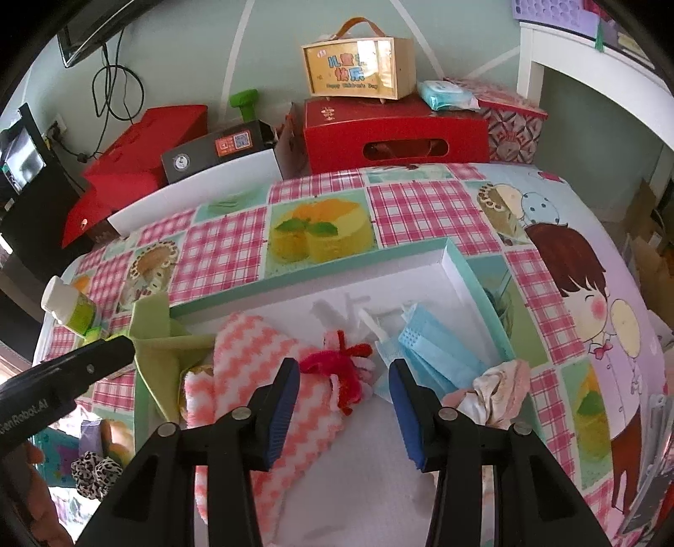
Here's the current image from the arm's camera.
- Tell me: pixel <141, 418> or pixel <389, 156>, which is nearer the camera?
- pixel <141, 418>
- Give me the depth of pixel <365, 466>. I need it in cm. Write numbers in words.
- fourteen centimetres
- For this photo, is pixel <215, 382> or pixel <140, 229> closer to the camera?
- pixel <215, 382>
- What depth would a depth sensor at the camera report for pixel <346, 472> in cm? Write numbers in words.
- fourteen centimetres
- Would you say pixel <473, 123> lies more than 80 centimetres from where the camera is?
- no
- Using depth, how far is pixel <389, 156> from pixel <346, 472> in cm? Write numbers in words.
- forty-three centimetres
